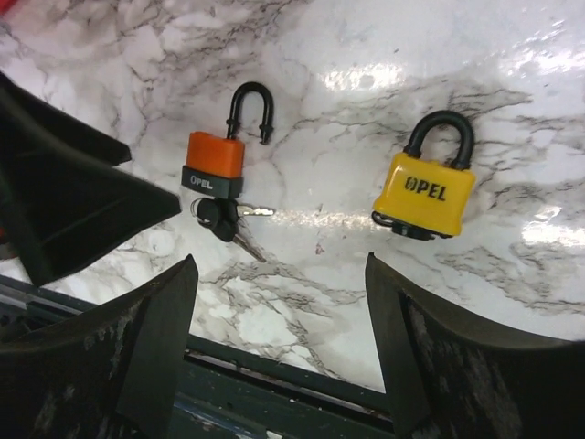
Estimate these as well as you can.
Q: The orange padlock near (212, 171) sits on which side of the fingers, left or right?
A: Looks like left.
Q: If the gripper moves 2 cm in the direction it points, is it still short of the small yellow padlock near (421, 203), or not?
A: yes
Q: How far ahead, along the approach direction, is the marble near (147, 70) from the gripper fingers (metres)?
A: Still 0.200 m.
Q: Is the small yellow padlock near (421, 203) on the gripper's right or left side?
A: Right, judging by the image.
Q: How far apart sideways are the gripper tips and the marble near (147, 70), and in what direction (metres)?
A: Roughly 0.112 m left.
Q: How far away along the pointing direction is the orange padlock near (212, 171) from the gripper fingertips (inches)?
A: Approx. 4.5 in.
